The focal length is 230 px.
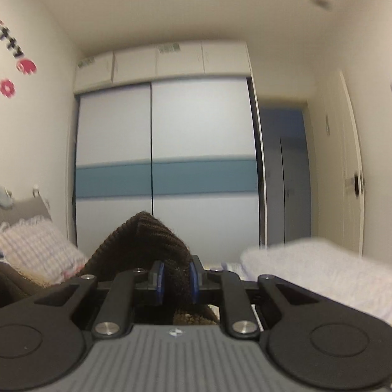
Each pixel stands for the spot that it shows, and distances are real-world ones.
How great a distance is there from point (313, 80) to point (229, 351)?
9.828 ft

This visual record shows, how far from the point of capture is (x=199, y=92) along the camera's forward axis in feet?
6.275

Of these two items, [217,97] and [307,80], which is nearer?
[217,97]

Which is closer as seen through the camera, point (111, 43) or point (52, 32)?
point (52, 32)

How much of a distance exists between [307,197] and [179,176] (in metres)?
2.615

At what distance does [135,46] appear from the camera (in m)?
2.094

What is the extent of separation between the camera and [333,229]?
1.996 meters

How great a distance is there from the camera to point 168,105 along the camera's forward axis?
192.6 cm

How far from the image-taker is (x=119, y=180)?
1928 mm

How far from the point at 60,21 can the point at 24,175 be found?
1.562 metres

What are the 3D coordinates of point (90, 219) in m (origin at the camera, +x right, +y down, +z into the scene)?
(-0.939, 0.210, 1.928)

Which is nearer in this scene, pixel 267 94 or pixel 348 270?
pixel 348 270

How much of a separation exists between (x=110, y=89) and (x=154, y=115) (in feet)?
1.853

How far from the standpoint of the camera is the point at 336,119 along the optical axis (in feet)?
6.063

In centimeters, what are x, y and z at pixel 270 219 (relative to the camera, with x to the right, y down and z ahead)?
(119.0, 36.6, 359.2)

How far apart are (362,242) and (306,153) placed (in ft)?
7.730

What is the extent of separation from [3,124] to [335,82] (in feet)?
9.024

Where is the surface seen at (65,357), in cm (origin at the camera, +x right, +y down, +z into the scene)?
(-2.9, 3.7, 3.8)

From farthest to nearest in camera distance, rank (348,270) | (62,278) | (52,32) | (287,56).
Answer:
(287,56) → (52,32) → (62,278) → (348,270)

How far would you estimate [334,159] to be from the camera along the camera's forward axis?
77.84 inches

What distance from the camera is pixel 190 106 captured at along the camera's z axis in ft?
6.269

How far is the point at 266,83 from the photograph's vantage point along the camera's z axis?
231.8 cm

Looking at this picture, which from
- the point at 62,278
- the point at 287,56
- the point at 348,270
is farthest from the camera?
the point at 287,56
